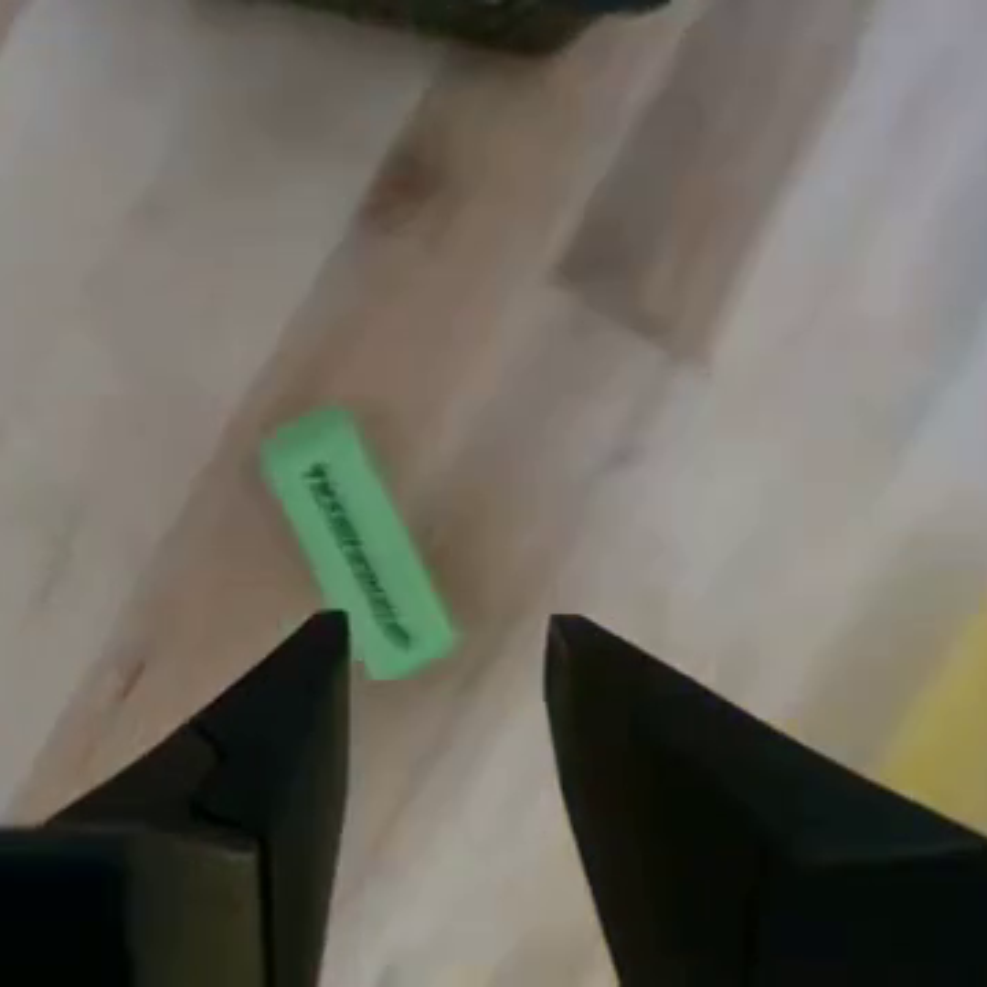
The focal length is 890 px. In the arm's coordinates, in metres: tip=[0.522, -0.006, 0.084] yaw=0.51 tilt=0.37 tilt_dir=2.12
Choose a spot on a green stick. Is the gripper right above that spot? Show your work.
Green stick: at (352, 538)
Where the gripper would land: (423, 590)
Error right in the picture ≈ -0.015 m
Error up in the picture ≈ 0.011 m
Picture right, in the arm's axes = (cos(yaw), sin(yaw)) = (cos(0.51), sin(0.51)) = (0.873, 0.488)
Picture up, in the arm's axes = (-sin(yaw), cos(yaw)) = (-0.488, 0.873)
Move = error right · picture right + error up · picture up = -0.015 · (0.873, 0.488) + 0.011 · (-0.488, 0.873) = (-0.018, 0.002) m
New position = tip + move = (0.522, -0.006) + (-0.018, 0.002) = (0.504, -0.004) m
Distance to move = √((-0.018)² + 0.002²) = 0.018 m
Lined up (within 0.02 m)? 0.018 < 0.02, so yes
